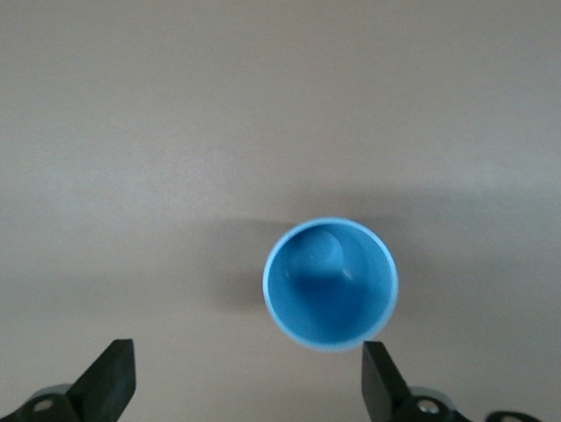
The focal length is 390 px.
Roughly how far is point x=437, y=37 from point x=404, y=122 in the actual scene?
7.8 cm
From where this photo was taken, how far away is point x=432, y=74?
34.1 cm
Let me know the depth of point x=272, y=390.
34.9 cm
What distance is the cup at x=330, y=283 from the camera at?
34.4 cm
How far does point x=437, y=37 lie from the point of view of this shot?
34.0 cm
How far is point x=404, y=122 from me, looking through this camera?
34.2 cm
